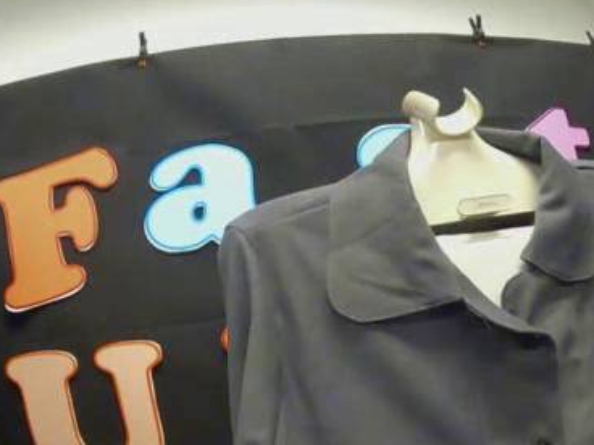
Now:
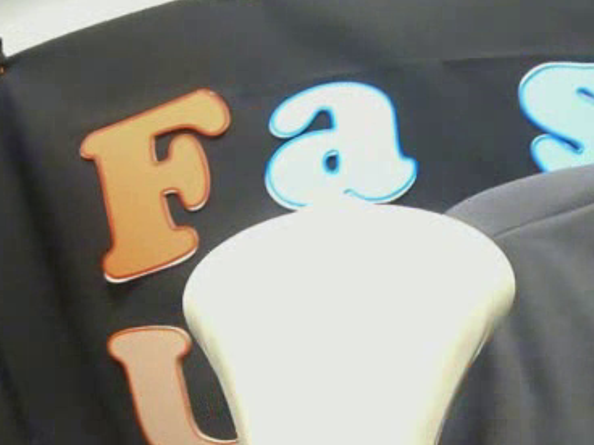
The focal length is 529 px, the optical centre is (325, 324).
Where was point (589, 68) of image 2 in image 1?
hidden
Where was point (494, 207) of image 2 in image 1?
[260, 212]
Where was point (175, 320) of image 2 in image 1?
[64, 346]
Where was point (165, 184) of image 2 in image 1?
[60, 228]
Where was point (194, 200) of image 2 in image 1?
[84, 243]
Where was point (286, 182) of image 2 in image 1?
[161, 229]
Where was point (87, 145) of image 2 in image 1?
out of view
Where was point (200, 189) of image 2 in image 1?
[90, 233]
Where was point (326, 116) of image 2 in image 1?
[197, 173]
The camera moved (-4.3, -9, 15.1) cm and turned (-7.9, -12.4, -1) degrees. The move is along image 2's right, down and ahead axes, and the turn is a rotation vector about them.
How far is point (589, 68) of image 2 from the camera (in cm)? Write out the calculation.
Same point in image 1: hidden, so can't triangulate
Depth by eye ≈ 78.5 cm
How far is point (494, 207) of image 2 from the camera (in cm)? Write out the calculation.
Same point in image 1: (260, 212)
Lens distortion: too large to triangulate
Depth by eye ≈ 25.3 cm
